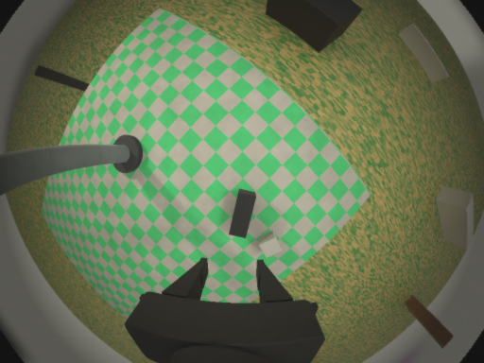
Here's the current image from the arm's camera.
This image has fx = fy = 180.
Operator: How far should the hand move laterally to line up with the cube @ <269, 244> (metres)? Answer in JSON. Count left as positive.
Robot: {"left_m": -0.064}
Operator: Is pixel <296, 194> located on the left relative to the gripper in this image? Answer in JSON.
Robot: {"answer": false}
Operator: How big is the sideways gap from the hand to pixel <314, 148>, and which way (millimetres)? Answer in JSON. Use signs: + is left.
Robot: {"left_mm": -159}
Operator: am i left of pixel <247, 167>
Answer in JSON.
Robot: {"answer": true}
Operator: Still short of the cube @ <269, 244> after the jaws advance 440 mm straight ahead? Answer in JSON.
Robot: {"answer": false}
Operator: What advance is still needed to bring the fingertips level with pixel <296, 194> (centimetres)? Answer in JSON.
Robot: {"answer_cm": 21.4}
